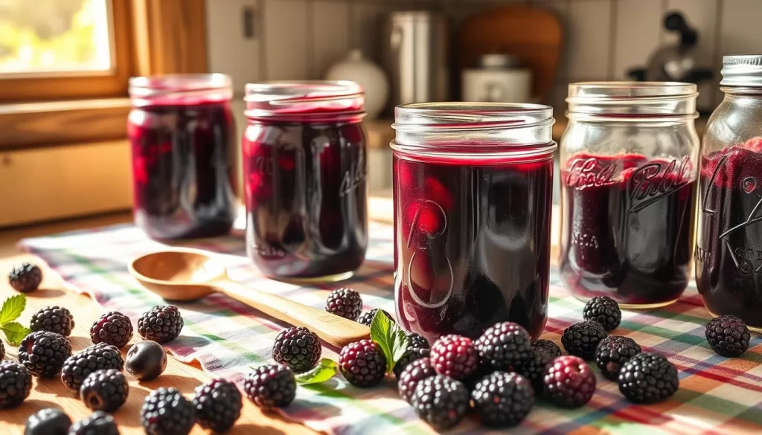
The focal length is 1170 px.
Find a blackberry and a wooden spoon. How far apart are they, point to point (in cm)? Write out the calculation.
Blackberry: pixel (503, 398), depth ≈ 51.4 cm
Wooden spoon: pixel (215, 279), depth ≈ 70.1 cm
Difference across the image ≈ 15.8 cm
Depth difference = 70.1 - 51.4 = 18.7 cm
Total distance = √(difference across the image² + depth difference²) = √(15.8² + 18.7²) = 24.5 cm
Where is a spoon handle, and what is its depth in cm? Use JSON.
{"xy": [298, 314], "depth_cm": 62.4}
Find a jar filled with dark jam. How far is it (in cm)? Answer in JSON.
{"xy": [628, 190], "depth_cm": 64.7}
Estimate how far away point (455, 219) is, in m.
0.581
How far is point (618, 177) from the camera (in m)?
0.649
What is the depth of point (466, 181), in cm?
57.6
